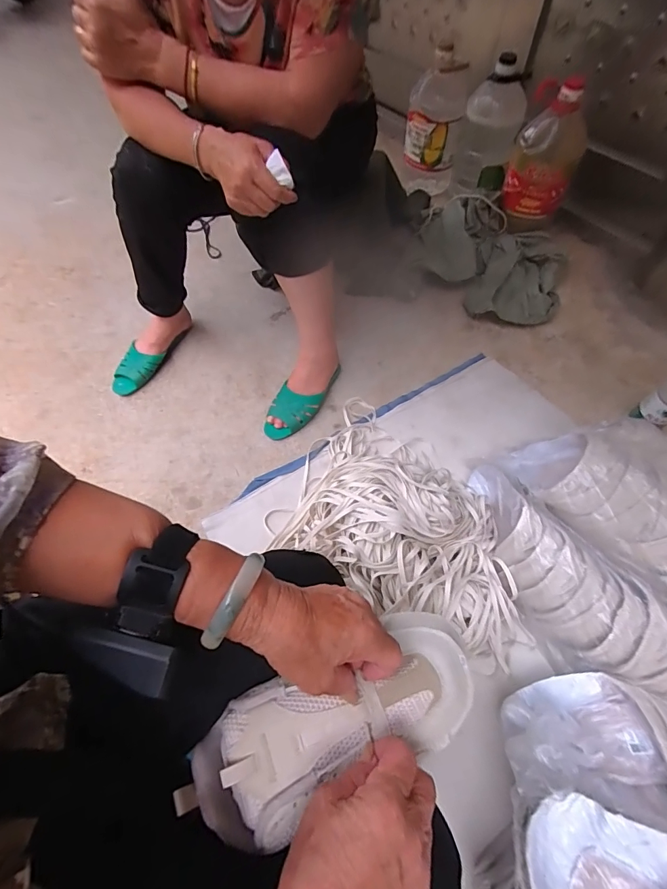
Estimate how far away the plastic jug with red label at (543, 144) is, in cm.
100.3
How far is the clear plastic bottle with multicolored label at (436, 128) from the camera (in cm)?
114.5
